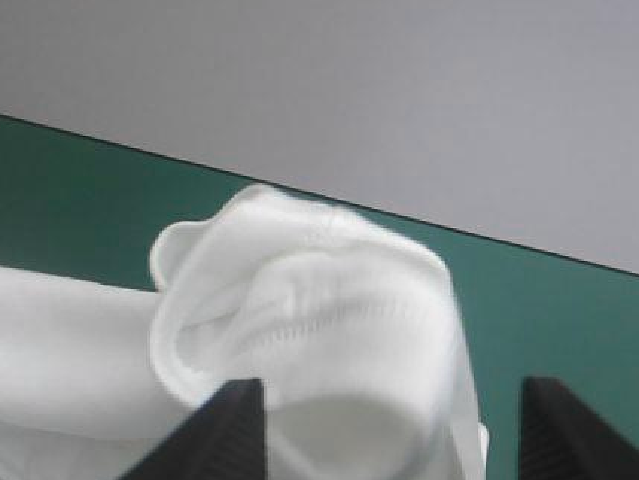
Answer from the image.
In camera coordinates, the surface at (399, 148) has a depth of 401 mm.
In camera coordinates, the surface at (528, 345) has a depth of 334 mm.
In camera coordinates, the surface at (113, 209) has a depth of 374 mm.
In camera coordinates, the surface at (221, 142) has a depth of 400 mm.
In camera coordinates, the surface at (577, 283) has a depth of 354 mm.
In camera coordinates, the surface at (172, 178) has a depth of 386 mm.
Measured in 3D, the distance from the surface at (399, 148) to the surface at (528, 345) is 130 mm.
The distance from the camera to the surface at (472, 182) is 389 mm.
